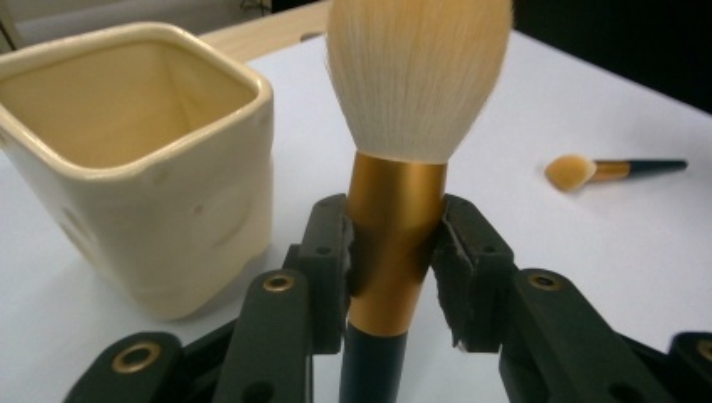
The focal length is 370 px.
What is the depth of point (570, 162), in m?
0.305
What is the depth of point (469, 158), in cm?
32.0
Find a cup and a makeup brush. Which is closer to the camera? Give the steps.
Cup: pixel (136, 118), depth ≈ 17.9 cm
Makeup brush: pixel (417, 49), depth ≈ 6.6 cm
Comparison: 6.6 < 17.9
Closer: makeup brush
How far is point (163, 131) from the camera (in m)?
0.195
